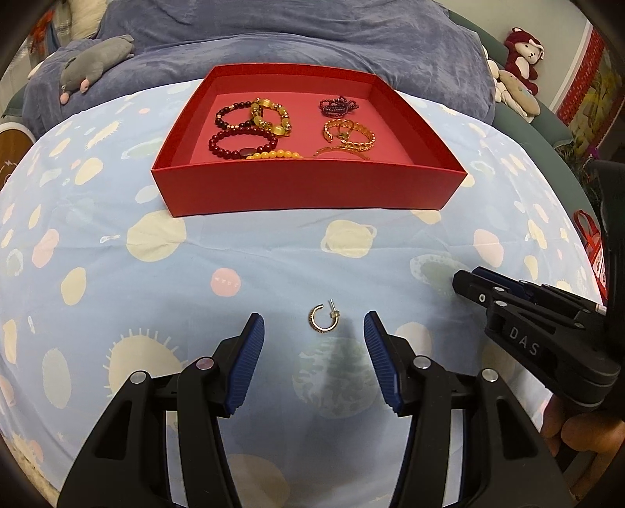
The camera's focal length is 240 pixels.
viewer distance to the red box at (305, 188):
6.3 inches
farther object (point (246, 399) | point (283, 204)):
point (283, 204)
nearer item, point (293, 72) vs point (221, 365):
point (221, 365)
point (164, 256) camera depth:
5.7 inches
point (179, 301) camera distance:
5.2 inches
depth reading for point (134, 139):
8.2 inches
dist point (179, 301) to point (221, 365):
2.9 inches
